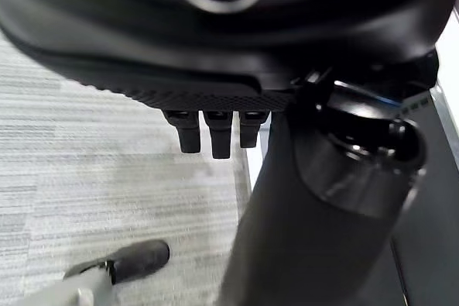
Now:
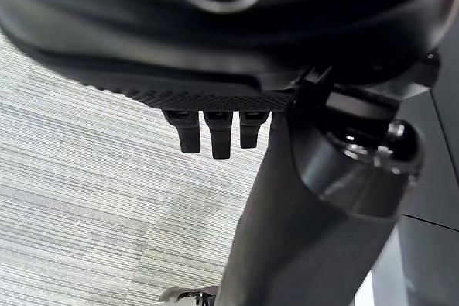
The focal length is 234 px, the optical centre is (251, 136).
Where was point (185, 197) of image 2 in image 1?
[85, 182]
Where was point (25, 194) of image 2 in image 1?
out of view
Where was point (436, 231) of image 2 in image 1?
hidden
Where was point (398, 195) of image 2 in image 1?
on the gripper
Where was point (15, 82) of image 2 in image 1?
out of view
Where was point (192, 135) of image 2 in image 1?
on the gripper
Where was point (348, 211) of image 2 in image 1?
on the gripper
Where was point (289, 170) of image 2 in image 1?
on the gripper
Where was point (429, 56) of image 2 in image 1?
on the gripper
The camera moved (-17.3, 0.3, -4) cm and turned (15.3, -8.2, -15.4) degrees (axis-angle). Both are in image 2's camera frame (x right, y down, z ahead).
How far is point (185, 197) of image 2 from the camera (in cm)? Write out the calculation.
In image 1: (85, 182)
Lens distortion: small
Corrected for the turn = (85, 182) rotated by (-15.3, 8.2, 15.4) degrees = (108, 202)
Disparity in x = 108 − 185 = -77 px
Pixels from centre = 108 − 251 = -143 px
Depth = (focal length × move right − pixels from centre × move ahead) ÷ disparity = (234 × (-17.3) − (-143) × (-4)) ÷ (-77) = (-4048.2 − 572) ÷ (-77) = -4620.2 ÷ (-77) = 60.0 cm
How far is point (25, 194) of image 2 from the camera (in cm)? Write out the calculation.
In image 1: out of view, so can't triangulate
Depth ≈ 53.1 cm
